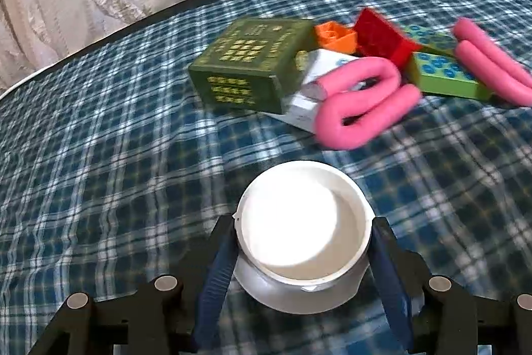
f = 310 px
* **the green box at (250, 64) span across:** 3 in
